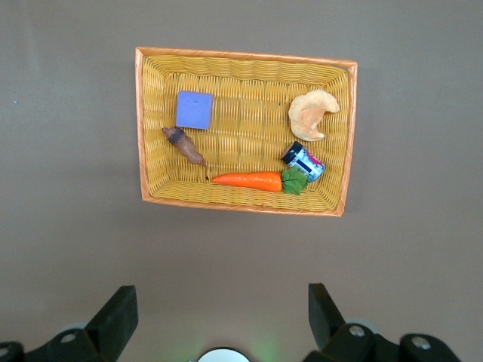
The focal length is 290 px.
Robot, how far forward along the gripper's pointing direction is the small can at (296, 156) from your fingertips (meters)? Reply in plain English. Close to 0.404 metres.
Should the hand be moved left or right to match up with the small can at (296, 156)? Reply in plain English. Right for the small can at (296, 156).
